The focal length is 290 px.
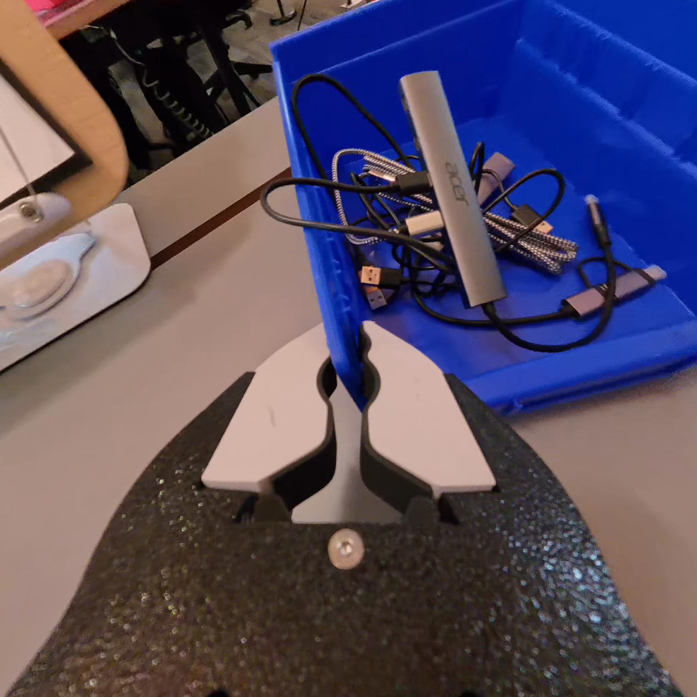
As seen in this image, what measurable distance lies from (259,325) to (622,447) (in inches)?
9.60

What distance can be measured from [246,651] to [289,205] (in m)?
0.323

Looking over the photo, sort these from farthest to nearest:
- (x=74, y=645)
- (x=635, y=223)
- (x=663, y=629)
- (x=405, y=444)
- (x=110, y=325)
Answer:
(x=110, y=325) → (x=635, y=223) → (x=663, y=629) → (x=405, y=444) → (x=74, y=645)

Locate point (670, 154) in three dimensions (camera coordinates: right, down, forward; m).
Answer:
(0.177, -0.106, 0.161)

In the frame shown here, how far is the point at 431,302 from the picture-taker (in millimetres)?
207

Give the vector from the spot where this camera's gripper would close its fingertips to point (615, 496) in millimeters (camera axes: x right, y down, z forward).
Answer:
(133, 84, 2)

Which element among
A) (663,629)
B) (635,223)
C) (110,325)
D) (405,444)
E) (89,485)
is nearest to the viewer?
(405,444)

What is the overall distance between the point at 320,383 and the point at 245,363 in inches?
6.05

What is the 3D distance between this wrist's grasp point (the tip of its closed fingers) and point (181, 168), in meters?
0.386

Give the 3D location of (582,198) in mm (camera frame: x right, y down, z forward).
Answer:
(175, -112, 218)

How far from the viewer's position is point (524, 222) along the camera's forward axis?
0.668 ft

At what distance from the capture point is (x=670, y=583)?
0.422ft

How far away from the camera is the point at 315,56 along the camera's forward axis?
228 millimetres

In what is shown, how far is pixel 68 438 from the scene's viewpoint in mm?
230

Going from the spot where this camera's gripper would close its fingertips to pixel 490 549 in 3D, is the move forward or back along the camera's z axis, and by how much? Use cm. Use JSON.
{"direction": "back", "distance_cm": 9.4}

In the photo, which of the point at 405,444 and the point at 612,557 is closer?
the point at 405,444

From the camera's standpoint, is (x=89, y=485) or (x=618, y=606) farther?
(x=89, y=485)

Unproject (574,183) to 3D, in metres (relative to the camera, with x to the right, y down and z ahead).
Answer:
(0.172, -0.126, 0.223)

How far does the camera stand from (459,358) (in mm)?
187

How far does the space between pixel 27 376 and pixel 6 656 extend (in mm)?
207

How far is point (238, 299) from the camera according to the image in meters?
0.258

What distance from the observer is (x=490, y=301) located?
14.3cm

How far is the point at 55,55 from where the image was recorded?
0.176m

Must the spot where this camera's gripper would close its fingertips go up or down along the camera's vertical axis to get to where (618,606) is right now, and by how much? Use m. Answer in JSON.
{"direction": "down", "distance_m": 0.051}

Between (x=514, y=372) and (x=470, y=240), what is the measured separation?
0.220 feet

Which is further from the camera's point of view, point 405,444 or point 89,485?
point 89,485

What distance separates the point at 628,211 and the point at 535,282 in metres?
0.071
